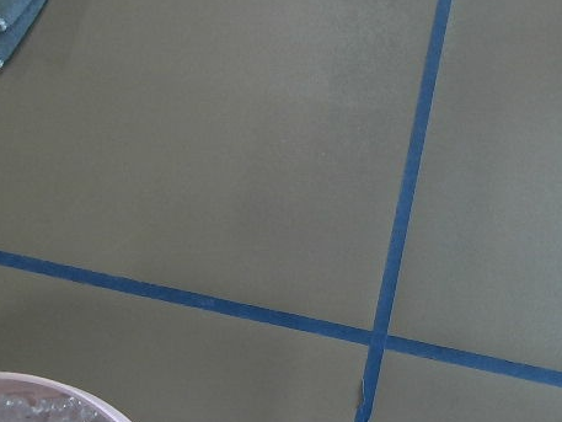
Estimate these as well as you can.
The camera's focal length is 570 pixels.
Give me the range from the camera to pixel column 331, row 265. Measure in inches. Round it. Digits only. 16
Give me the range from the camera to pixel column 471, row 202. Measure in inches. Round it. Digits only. 16
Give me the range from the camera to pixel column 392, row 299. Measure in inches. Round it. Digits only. 15
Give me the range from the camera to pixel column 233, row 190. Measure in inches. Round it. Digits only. 16
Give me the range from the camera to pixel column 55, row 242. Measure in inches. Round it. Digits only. 16
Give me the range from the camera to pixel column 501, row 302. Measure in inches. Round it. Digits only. 15
